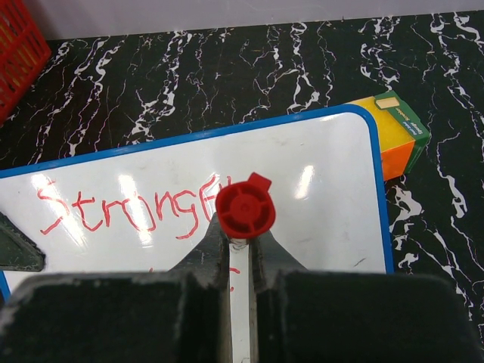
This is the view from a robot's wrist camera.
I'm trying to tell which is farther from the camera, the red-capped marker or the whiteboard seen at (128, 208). Between the red-capped marker and the whiteboard seen at (128, 208), the object deeper in the scene is the whiteboard.
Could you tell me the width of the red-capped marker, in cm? The red-capped marker is approximately 1.6 centimetres in width.
